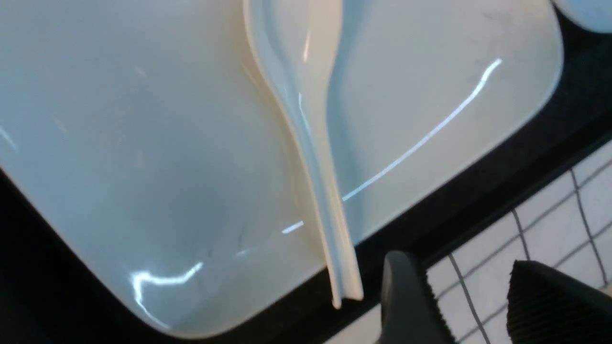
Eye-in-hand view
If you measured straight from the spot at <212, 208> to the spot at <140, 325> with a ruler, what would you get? 0.06 metres
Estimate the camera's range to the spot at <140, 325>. 0.20 metres
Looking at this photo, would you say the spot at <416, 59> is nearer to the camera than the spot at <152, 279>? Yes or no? no
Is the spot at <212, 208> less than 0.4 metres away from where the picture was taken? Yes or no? yes
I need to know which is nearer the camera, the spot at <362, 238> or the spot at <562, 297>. the spot at <562, 297>
